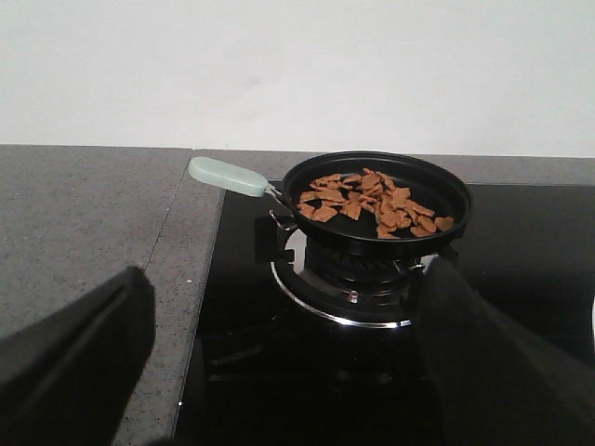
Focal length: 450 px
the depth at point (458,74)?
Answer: approximately 25.0in
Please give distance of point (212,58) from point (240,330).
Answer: approximately 15.3in
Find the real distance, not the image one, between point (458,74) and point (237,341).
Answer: approximately 18.9in
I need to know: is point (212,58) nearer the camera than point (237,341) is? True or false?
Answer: false
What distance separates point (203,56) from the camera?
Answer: approximately 24.1in
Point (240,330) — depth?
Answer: approximately 14.7in
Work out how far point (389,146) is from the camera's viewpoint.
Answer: approximately 27.2in
